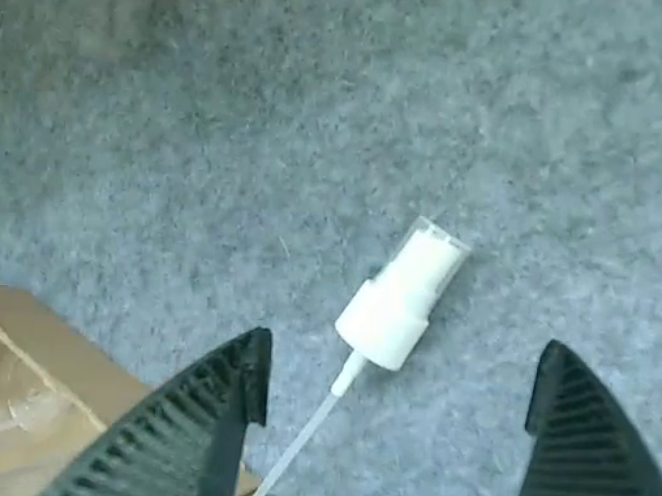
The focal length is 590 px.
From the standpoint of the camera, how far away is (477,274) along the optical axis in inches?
6.70

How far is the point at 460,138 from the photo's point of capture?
0.176 m

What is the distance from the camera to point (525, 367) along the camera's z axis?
0.162m

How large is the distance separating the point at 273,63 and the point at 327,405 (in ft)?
0.393

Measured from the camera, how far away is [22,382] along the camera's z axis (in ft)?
0.825

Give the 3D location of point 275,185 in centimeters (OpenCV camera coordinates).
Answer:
(-1.9, -2.2, 20.4)

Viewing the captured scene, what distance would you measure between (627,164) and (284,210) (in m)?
0.104

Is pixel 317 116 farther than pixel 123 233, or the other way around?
pixel 123 233

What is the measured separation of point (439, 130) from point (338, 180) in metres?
0.036

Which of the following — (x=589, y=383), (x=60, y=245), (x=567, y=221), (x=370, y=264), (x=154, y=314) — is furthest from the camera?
(x=60, y=245)

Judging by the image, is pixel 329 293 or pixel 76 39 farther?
pixel 76 39

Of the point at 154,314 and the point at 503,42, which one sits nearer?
the point at 503,42

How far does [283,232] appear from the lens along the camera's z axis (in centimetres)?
20.1

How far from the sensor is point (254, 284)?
20.5 centimetres

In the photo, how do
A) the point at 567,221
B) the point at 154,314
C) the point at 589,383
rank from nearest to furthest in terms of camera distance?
the point at 589,383 → the point at 567,221 → the point at 154,314

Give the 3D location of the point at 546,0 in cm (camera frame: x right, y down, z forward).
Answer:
(6.1, -7.0, 16.8)

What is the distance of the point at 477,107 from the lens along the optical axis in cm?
17.4

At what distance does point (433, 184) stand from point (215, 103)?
0.301 ft

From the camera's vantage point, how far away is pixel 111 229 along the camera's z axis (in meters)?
0.239

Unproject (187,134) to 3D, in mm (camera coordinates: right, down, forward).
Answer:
(-55, -44, 224)

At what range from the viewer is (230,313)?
0.684 ft

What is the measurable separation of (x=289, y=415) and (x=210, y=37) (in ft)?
0.469

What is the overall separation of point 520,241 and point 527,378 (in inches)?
1.47
